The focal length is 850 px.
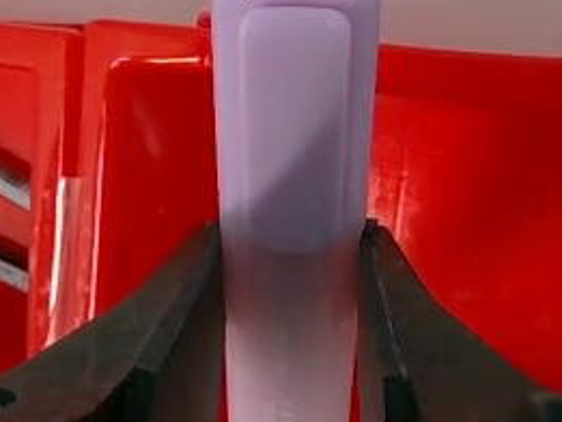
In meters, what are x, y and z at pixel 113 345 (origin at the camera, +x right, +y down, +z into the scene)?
(-0.018, 0.014, 0.094)

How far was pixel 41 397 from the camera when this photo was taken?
3.11 inches

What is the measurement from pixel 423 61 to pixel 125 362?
4.18 inches

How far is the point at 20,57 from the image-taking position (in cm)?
19.5

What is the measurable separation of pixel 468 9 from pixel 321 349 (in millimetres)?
135

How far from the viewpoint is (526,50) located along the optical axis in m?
0.238

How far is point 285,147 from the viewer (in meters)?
0.123

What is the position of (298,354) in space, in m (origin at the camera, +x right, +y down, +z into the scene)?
(0.003, 0.024, 0.145)

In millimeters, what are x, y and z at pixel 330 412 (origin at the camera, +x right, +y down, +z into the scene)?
(9, 36, 154)

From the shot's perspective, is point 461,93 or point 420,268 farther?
point 420,268

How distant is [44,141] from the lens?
0.198 m

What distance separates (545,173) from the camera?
0.789 feet

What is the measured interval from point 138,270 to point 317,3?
0.105 meters

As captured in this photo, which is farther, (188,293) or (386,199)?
(386,199)

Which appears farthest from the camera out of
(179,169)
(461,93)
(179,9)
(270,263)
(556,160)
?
(179,9)

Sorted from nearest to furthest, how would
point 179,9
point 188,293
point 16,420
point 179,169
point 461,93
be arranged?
point 16,420 < point 188,293 < point 461,93 < point 179,169 < point 179,9

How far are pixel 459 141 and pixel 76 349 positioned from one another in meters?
0.173

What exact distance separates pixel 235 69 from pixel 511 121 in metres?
0.143

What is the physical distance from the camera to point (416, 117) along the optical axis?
24.8 cm

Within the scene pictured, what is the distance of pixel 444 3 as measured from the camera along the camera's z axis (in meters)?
0.242

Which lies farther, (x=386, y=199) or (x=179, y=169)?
(x=386, y=199)

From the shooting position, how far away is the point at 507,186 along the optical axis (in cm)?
24.4
